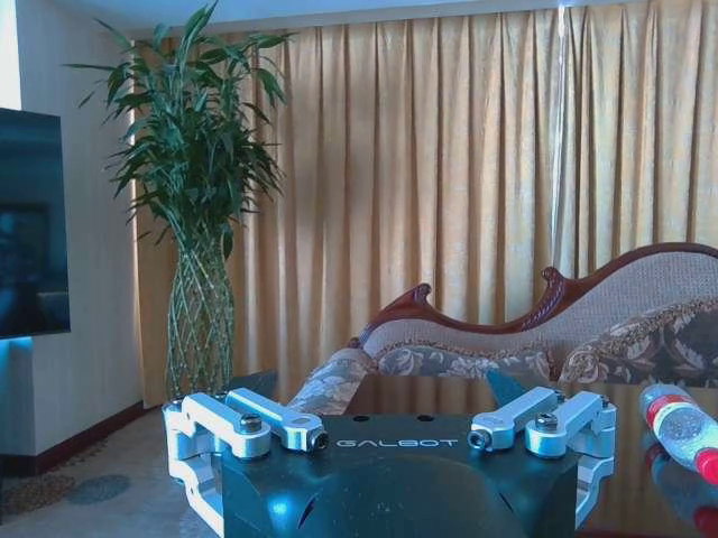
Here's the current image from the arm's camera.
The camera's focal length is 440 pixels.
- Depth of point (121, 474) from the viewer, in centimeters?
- 208.1 centimeters.
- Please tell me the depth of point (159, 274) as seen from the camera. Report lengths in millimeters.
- 2768 millimeters.
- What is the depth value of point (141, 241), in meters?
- 2.762 meters.
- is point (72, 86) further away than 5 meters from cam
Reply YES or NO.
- NO.
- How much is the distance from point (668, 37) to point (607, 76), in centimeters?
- 35.3 centimeters.
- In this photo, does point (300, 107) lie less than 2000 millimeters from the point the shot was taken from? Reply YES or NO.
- NO.
